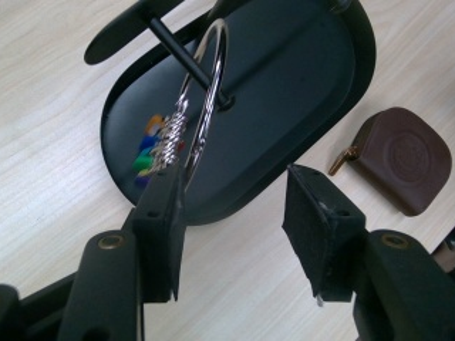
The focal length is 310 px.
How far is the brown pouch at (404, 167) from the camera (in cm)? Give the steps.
Real size ≈ 10.8 cm
Endpoints: (358, 133), (438, 193)
Size in the image = √((438 − 358)² + (193 − 133)²) = 100 px
Distance = focal length × real size / size in the image = 310 × 10.8 / 100 = 33.5 cm
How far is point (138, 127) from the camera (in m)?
0.274
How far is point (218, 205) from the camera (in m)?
0.293
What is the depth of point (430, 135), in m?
0.326
